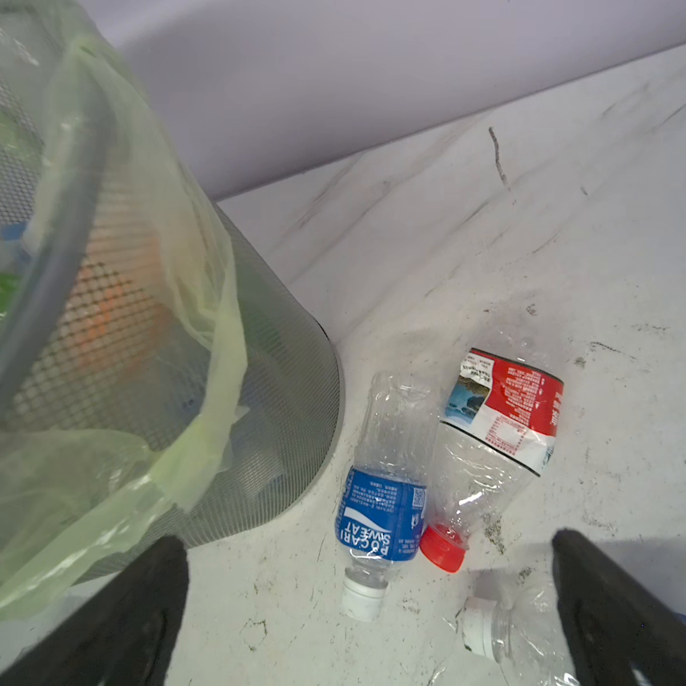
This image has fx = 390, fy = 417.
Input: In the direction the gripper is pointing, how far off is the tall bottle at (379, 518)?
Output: The tall bottle at (379, 518) is 0.123 m ahead.
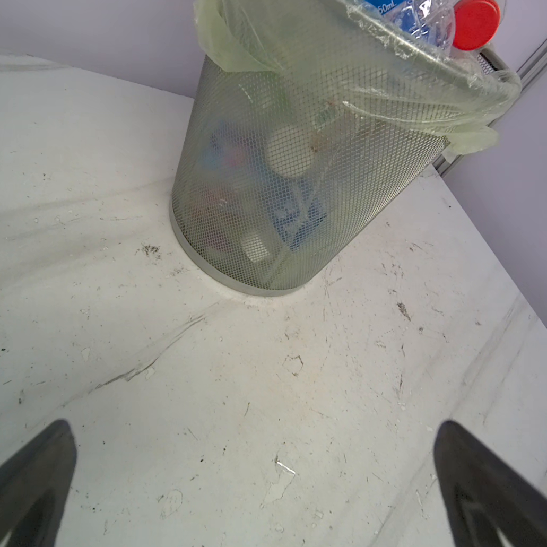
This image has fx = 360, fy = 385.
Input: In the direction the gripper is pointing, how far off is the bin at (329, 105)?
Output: The bin is 0.190 m ahead.
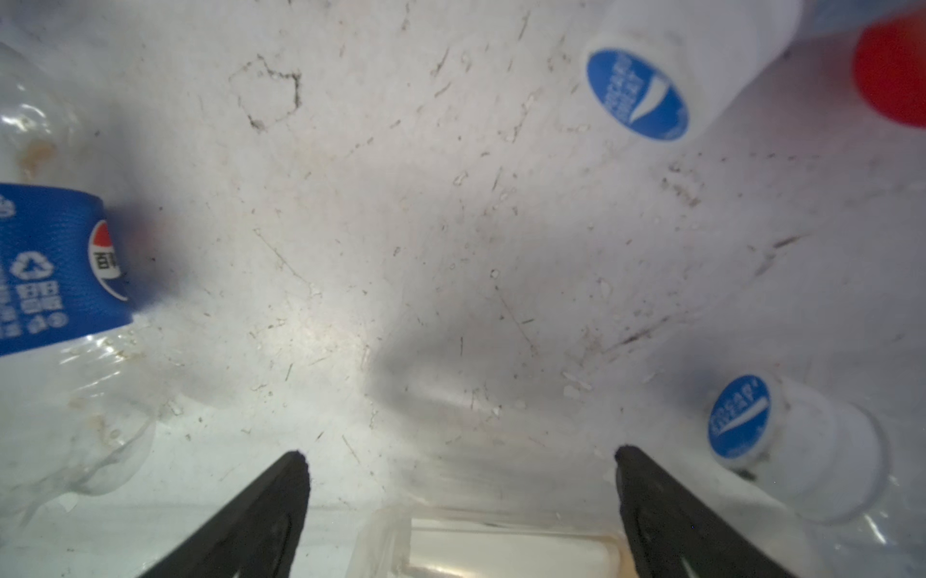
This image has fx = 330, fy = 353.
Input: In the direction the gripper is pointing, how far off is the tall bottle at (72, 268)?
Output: The tall bottle at (72, 268) is 0.025 m ahead.
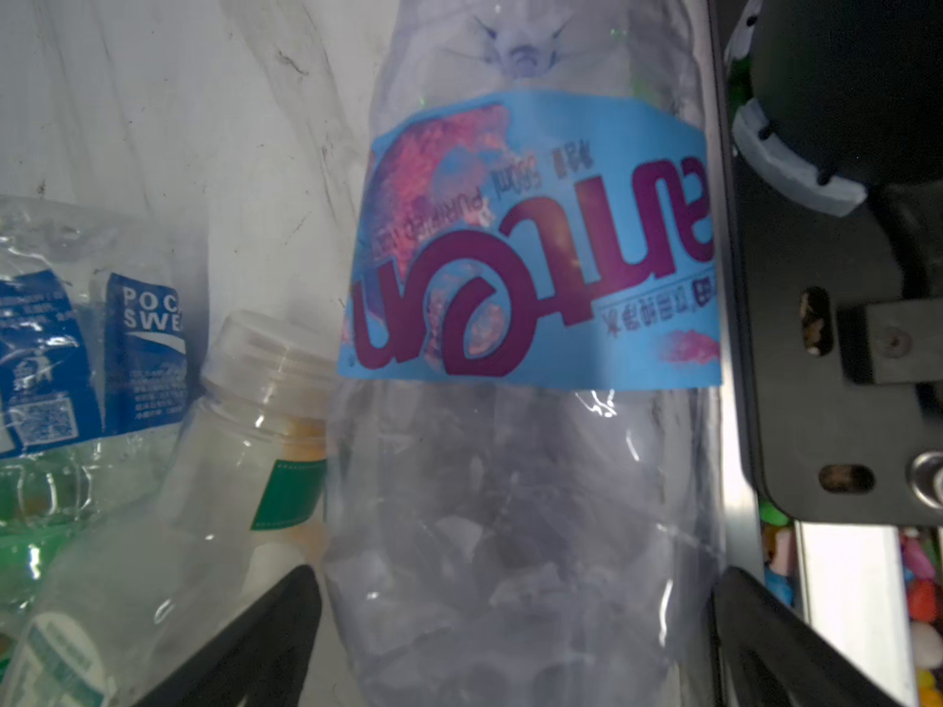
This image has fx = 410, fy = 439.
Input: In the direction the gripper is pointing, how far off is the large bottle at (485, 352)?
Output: The large bottle at (485, 352) is 0.012 m ahead.
